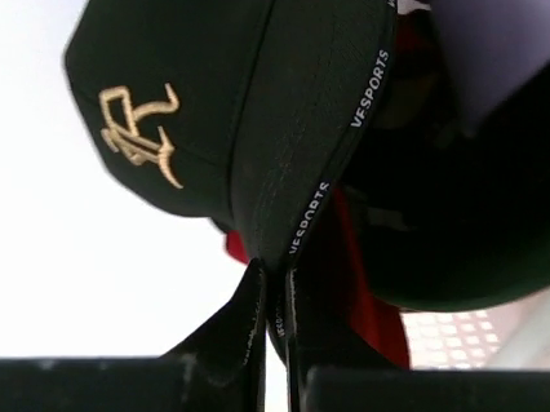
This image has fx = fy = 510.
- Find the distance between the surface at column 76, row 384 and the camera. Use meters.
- ~0.034 m
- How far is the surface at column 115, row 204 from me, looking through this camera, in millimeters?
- ~513 mm
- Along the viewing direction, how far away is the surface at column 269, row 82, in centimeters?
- ~15.0 cm
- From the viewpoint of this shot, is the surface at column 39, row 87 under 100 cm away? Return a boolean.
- true
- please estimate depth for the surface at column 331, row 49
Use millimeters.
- ~133 mm
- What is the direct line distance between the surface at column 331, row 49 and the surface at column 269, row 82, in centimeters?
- ~2.4 cm
